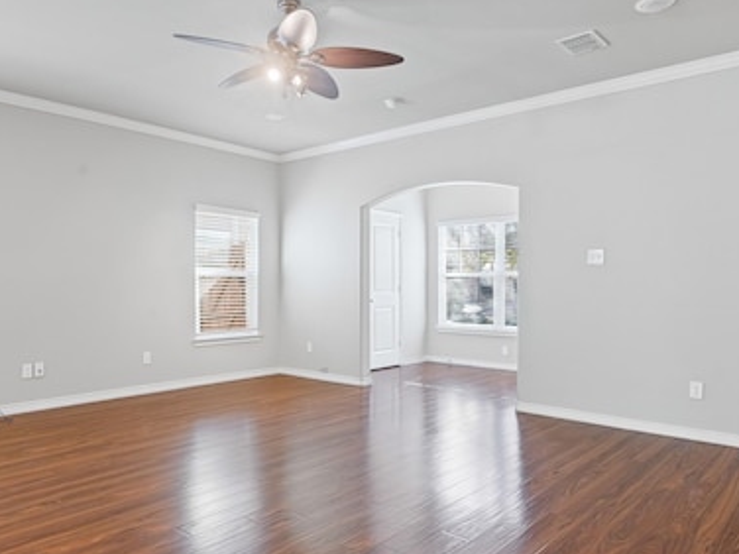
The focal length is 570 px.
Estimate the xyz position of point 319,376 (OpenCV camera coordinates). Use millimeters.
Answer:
(-656, 1260, 7198)

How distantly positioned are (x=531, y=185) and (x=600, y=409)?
2.09m

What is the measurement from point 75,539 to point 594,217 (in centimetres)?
453

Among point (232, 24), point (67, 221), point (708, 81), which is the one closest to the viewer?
point (232, 24)

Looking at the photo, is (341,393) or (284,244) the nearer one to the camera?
(341,393)

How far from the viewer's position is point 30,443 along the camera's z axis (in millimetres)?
4146

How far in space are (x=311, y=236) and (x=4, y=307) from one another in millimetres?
3551

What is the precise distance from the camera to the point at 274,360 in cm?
757

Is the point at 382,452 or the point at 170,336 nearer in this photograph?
the point at 382,452

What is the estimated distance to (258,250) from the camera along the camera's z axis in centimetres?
736

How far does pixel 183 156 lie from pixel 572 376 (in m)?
4.73

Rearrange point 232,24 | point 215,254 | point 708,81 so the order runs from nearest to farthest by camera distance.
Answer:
1. point 232,24
2. point 708,81
3. point 215,254

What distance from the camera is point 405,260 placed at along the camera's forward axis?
8.65m

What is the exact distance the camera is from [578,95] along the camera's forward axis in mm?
5167

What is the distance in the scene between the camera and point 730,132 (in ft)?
14.7

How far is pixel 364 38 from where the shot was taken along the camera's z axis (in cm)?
397

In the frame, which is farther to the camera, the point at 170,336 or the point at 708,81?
the point at 170,336

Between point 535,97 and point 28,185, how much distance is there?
188 inches

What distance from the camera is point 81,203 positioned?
18.2 ft

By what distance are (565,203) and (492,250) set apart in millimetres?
3167

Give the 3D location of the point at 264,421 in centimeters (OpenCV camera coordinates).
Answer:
(-94, 127, 496)

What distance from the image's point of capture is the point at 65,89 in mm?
4925

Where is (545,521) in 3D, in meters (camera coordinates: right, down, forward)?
(0.89, 1.26, 2.99)
